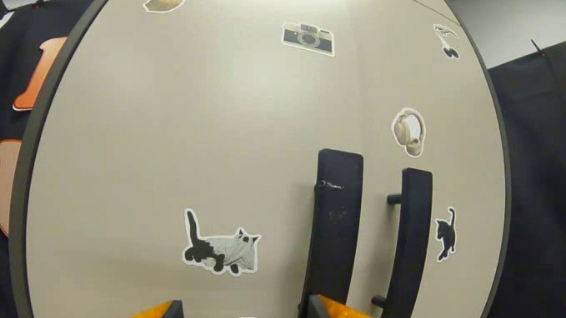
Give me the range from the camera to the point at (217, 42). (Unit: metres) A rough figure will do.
The camera is 0.20 m from the point at (217, 42).
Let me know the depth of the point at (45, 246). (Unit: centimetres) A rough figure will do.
That's 12 cm.
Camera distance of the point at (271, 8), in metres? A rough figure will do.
Roughly 0.22 m from the viewpoint.
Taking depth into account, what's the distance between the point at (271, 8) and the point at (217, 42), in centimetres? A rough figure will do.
Approximately 8 cm.
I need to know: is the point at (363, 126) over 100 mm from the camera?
yep
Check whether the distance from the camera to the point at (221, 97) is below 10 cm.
nope
